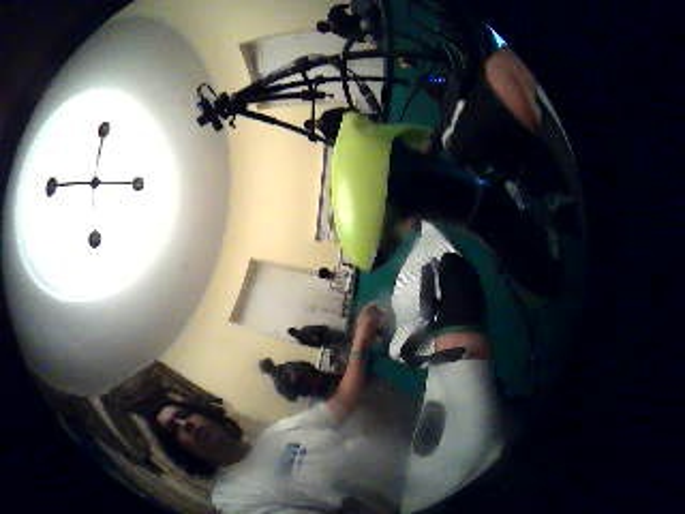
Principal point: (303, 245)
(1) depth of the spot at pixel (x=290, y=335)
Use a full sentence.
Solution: The spot at pixel (x=290, y=335) appears at a camera distance of 9 ft.
